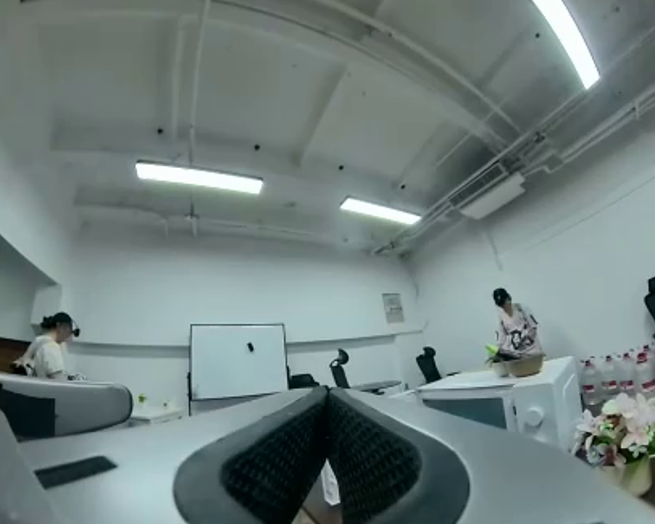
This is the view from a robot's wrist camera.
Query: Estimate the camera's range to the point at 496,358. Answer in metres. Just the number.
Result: 0.59
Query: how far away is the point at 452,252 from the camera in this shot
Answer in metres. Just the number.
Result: 4.15
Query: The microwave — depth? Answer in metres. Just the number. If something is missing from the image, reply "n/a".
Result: 0.44
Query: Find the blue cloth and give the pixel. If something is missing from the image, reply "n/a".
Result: n/a
